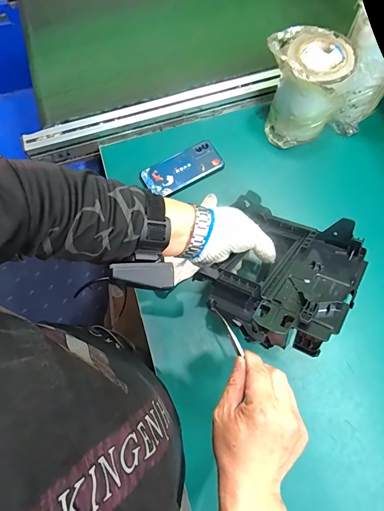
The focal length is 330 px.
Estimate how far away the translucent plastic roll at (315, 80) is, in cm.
65.1
